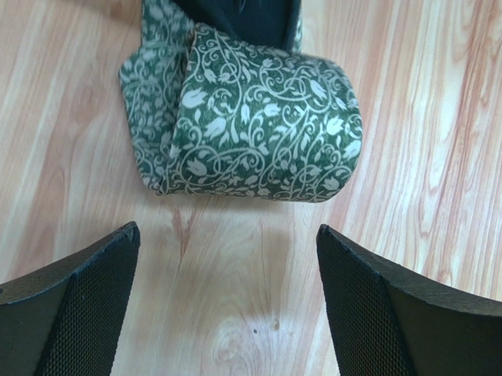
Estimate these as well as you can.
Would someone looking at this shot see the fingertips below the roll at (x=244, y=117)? yes
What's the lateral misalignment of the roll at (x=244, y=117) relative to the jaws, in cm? right: 0.6 cm
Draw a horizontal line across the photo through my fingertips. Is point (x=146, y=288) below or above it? below
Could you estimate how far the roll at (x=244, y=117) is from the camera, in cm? around 11.5 cm
